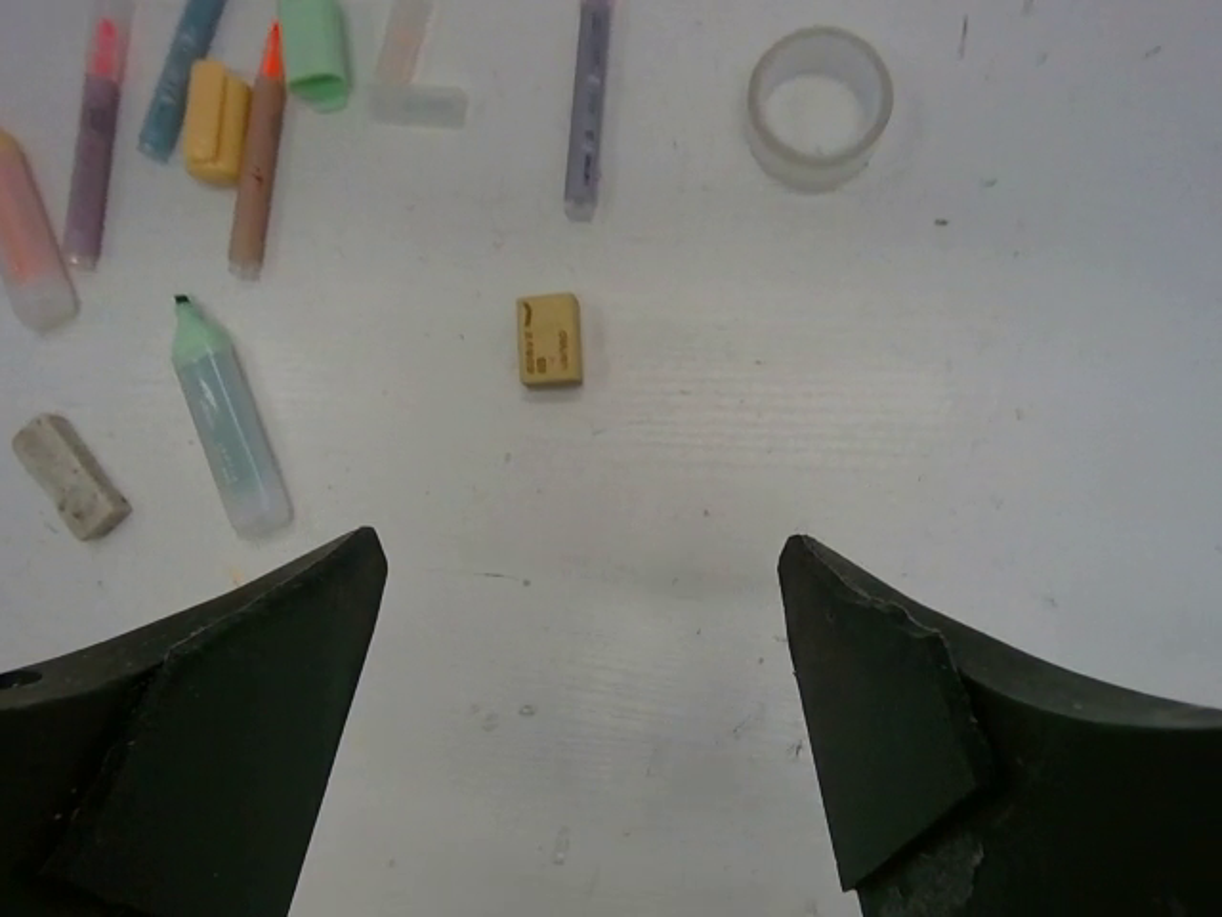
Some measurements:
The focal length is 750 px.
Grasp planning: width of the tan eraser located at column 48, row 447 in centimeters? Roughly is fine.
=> 2 cm.
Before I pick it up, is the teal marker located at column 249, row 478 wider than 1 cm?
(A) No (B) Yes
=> (B)
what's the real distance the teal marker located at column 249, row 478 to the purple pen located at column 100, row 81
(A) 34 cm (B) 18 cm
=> (B)
